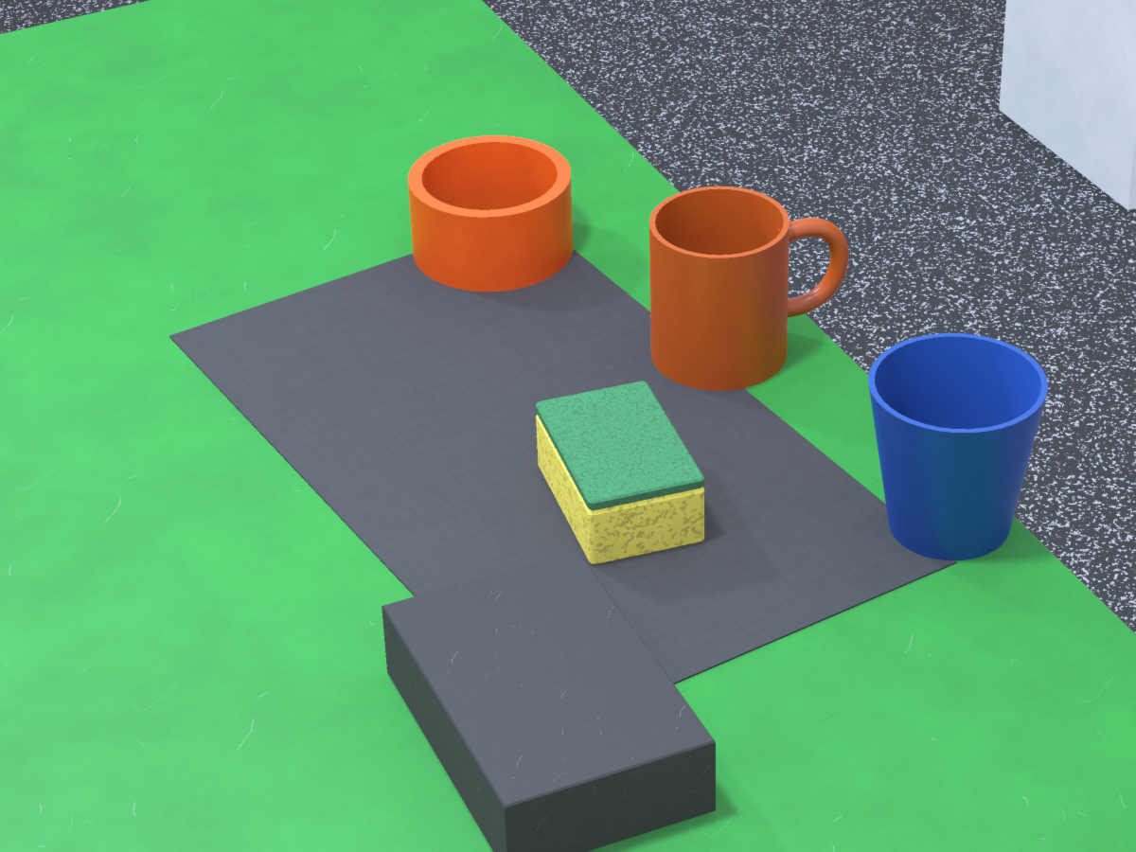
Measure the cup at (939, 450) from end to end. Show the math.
Real size ≈ 10.8 cm
Edge pixels: (912, 551), (971, 334)
Size in pixels = √((971 - 912)² + (551 - 334)²) = 225 px
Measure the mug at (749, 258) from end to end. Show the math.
Real size ≈ 10.4 cm
Edge pixels: (749, 189), (749, 386)
Size in pixels = 386 - 189 = 197 px
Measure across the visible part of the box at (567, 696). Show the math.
Real size ≈ 10.3 cm
Edge pixels: (445, 769), (647, 649)
Size in pixels = √((647 - 445)² + (769 - 649)²) = 235 px
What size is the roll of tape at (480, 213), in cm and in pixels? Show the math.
Real size ≈ 8.9 cm
Edge pixels: (411, 216), (571, 211)
Size in pixels = √((571 - 411)² + (216 - 211)²) = 160 px
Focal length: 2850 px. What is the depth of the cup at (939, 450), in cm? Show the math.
Distance from the camera = focal length × real size / size in pixels = 2850 × 10.8 / 225 = 136.8 cm
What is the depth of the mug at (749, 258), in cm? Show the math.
Distance from the camera = focal length × real size / size in pixels = 2850 × 10.4 / 197 = 150.5 cm
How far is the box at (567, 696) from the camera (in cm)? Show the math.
Distance from the camera = focal length × real size / size in pixels = 2850 × 10.3 / 235 = 124.9 cm
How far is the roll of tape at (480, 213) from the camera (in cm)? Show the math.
Distance from the camera = focal length × real size / size in pixels = 2850 × 8.9 / 160 = 158.5 cm
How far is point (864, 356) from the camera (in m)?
2.73
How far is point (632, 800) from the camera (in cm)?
120.3
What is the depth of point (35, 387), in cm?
151.5
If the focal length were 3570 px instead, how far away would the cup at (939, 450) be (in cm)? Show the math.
Distance from the camera = focal length × real size / size in pixels = 3570 × 10.8 / 225 = 171.4 cm
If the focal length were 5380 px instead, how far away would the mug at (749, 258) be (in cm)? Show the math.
Distance from the camera = focal length × real size / size in pixels = 5380 × 10.4 / 197 = 284.0 cm
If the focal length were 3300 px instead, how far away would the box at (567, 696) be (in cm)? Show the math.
Distance from the camera = focal length × real size / size in pixels = 3300 × 10.3 / 235 = 144.6 cm
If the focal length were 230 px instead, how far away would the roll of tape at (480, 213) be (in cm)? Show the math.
Distance from the camera = focal length × real size / size in pixels = 230 × 8.9 / 160 = 12.8 cm
